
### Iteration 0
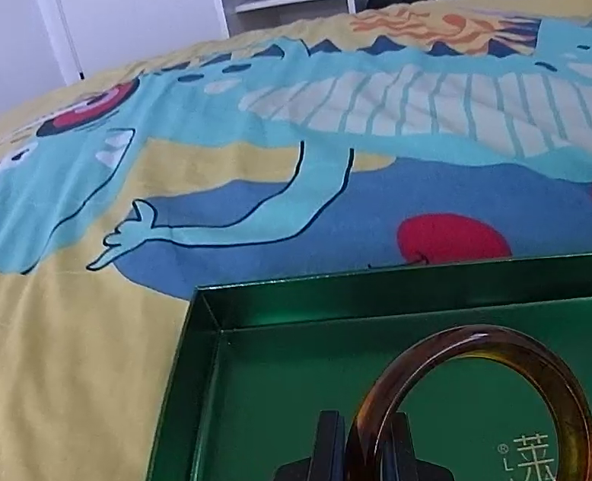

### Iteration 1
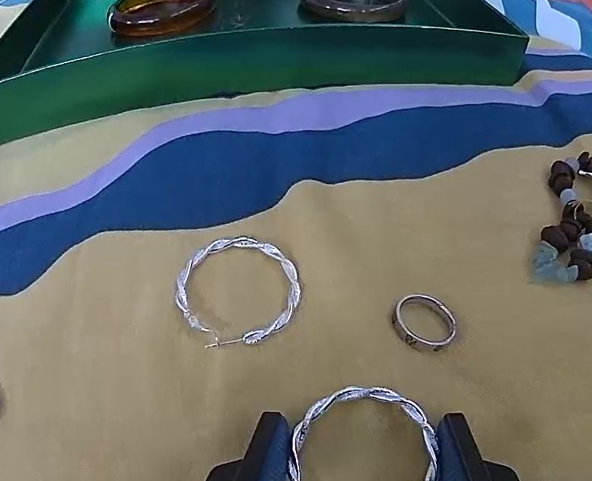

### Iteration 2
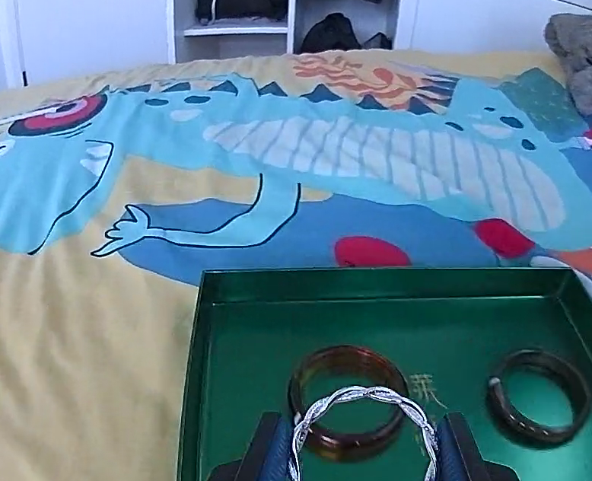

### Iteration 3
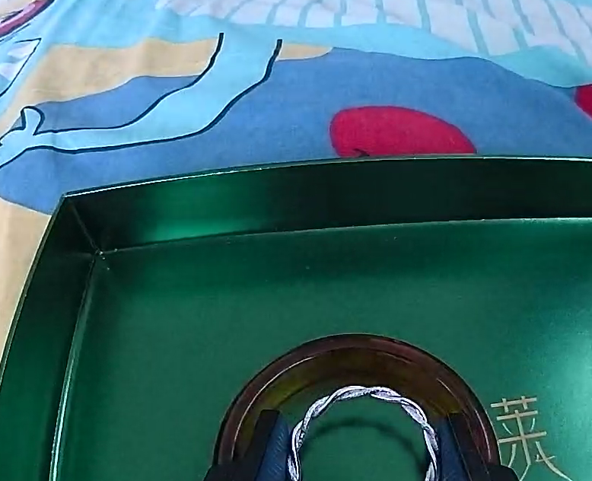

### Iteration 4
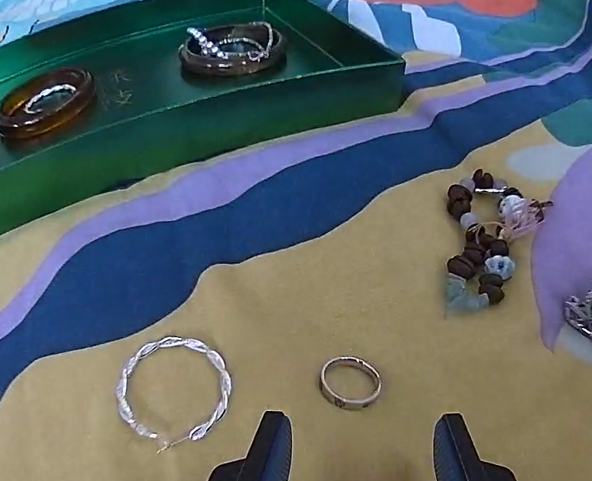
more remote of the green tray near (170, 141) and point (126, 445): the green tray near (170, 141)
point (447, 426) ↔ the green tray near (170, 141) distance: 18cm
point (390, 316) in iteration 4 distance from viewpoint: 17cm
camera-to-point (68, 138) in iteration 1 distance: 20cm
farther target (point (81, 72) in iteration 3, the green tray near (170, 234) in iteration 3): point (81, 72) in iteration 3
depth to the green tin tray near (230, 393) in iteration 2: 29cm
